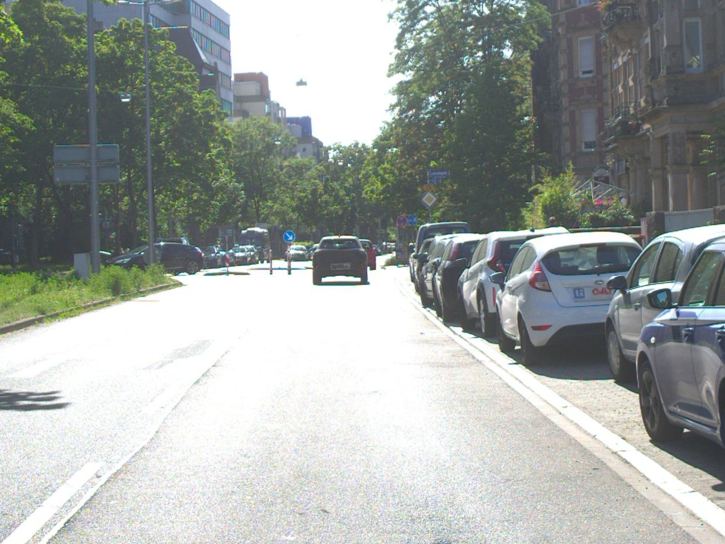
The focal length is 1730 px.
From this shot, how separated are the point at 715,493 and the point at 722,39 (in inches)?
1413

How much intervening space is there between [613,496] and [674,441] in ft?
8.15

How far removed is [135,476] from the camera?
10.8 metres

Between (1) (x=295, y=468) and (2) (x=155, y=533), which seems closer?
(2) (x=155, y=533)

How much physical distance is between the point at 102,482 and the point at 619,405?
5.83 m

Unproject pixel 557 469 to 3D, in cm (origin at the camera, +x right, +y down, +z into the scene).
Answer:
(125, 126, 1116)

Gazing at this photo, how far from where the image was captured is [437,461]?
11711 millimetres

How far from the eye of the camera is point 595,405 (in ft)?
49.2

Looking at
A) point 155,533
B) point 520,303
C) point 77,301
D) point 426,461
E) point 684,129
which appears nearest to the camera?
point 155,533

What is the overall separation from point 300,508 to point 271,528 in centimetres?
73

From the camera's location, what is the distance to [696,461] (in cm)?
1136

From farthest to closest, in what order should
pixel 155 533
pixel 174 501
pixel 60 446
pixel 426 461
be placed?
pixel 60 446 > pixel 426 461 > pixel 174 501 > pixel 155 533

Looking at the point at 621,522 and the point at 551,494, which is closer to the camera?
the point at 621,522

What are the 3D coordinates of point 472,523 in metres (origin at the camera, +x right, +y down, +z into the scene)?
(0.58, 1.32, 9.17)

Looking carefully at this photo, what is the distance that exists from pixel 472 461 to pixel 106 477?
7.91 ft

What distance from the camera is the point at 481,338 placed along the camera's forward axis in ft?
80.8

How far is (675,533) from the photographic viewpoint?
885 centimetres

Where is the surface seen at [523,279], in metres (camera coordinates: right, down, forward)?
(1.96, 0.09, 21.15)

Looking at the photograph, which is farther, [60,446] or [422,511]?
[60,446]

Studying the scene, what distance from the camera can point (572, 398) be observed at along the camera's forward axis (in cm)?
1578

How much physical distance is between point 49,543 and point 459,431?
5.20 m

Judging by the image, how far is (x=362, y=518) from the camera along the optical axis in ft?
30.1

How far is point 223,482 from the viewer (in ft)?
34.6
